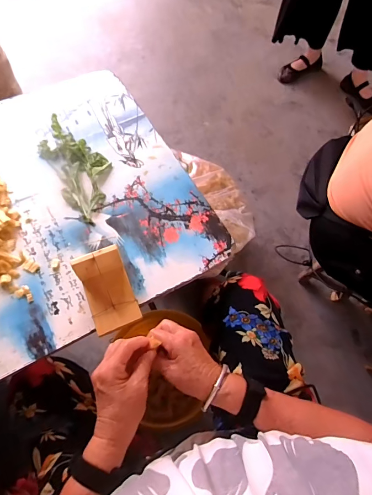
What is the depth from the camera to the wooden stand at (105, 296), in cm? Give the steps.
Edge pixels: (92, 252), (121, 327)
Physical size across the line of sight ≈ 12.9 cm
Apparent size = √((121 − 92)² + (327 − 252)²) = 80 px
Focal length ≈ 330 px
Distance from the camera = focal length × physical size / apparent size = 330 × 12.9 / 80 = 53.2 cm
